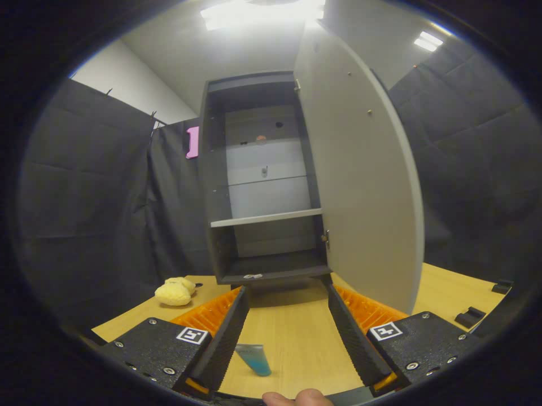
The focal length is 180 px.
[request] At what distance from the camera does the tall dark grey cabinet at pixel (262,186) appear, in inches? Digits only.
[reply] 30.8
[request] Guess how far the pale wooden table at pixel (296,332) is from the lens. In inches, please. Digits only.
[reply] 13.6
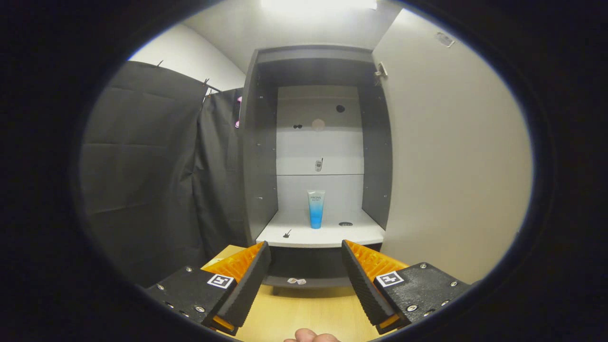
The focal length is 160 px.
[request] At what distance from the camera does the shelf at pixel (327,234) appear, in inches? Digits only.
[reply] 15.3
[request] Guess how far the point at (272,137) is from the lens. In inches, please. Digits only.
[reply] 21.0
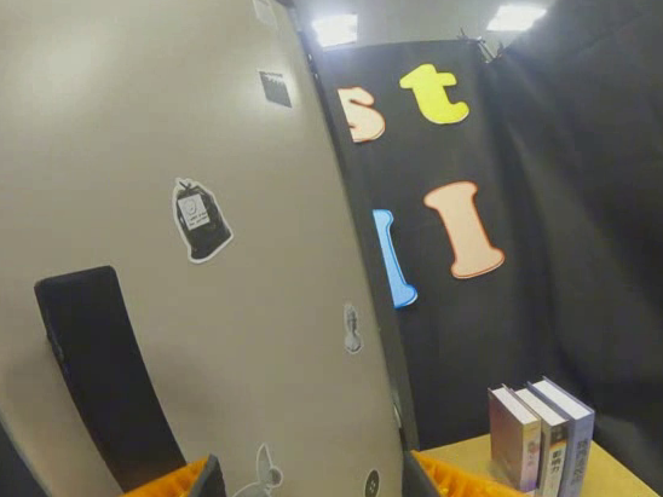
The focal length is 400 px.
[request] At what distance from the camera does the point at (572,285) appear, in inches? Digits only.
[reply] 36.6
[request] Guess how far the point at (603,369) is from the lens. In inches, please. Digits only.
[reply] 32.8
